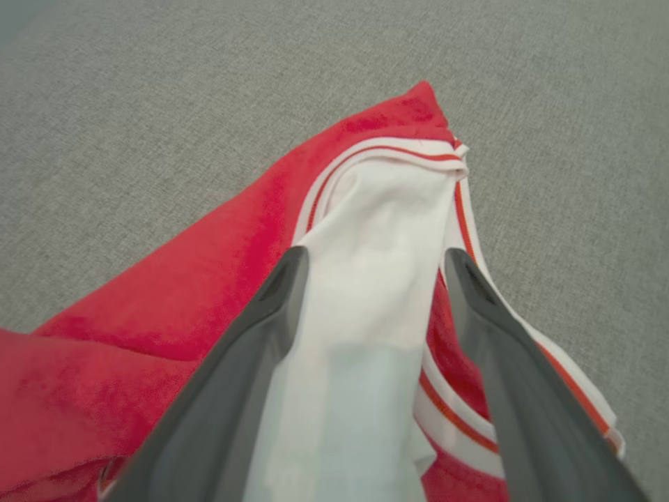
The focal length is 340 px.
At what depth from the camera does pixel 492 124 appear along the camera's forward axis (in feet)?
0.574

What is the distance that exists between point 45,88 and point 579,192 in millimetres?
299

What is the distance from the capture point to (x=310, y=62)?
0.193 m

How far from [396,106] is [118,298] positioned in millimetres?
135

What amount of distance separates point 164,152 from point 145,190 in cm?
2.2

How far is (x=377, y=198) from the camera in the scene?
0.114m

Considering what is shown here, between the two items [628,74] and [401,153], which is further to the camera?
[628,74]

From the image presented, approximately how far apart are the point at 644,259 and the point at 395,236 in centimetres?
14.0

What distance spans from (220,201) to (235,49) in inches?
4.12

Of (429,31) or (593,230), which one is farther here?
(429,31)

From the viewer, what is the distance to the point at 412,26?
205 millimetres

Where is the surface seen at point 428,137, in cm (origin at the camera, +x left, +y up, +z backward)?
(-3.9, 4.7, -13.7)

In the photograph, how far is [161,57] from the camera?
19.9cm

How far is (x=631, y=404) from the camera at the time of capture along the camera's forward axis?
13.4 cm

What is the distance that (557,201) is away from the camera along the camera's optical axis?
16.0 cm

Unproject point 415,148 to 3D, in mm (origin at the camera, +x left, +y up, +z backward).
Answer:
(-32, 40, -129)

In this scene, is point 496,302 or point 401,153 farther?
point 401,153

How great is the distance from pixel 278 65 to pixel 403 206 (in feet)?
0.419

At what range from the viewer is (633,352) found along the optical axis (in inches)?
5.53

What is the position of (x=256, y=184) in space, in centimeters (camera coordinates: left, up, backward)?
(3.3, 2.9, -15.0)

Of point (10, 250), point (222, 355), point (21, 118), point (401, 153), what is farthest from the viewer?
point (21, 118)

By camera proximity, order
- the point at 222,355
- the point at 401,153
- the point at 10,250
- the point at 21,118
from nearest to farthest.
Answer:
the point at 222,355 → the point at 401,153 → the point at 10,250 → the point at 21,118

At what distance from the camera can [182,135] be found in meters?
0.173
